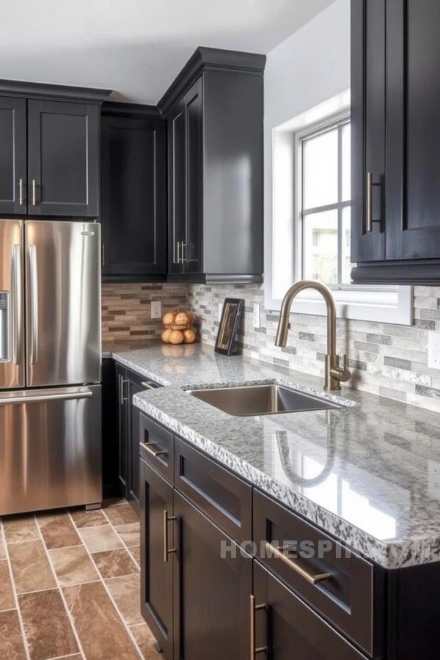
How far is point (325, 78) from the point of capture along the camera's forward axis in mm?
2516

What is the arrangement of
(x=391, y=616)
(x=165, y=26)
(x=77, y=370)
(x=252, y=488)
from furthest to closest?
1. (x=77, y=370)
2. (x=165, y=26)
3. (x=252, y=488)
4. (x=391, y=616)

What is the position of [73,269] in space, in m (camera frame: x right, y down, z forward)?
(-0.79, -0.33, 3.41)

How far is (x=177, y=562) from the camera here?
1.86m

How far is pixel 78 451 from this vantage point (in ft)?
11.5

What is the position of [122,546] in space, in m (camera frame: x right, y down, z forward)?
(-0.47, 1.04, 3.04)

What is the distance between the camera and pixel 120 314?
4.29 m

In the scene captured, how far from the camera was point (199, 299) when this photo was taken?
421cm

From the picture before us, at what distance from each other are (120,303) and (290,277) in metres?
1.57

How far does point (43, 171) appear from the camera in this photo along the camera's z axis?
355 cm

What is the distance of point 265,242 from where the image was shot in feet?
10.3

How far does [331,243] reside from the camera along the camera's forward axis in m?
2.82

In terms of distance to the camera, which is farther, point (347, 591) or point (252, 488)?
point (252, 488)

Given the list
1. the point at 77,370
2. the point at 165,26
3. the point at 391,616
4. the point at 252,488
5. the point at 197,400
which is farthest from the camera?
the point at 77,370

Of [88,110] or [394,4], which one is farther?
[88,110]

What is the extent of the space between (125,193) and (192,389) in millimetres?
1909

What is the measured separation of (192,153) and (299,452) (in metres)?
2.20

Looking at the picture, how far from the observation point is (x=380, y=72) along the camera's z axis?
1562mm

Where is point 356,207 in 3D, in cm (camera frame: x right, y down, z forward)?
(36, -32, 166)

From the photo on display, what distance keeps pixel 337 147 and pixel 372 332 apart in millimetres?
929

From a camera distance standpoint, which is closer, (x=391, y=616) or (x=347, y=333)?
(x=391, y=616)

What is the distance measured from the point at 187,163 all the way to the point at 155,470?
75.1 inches

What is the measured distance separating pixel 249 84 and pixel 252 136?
0.79 ft
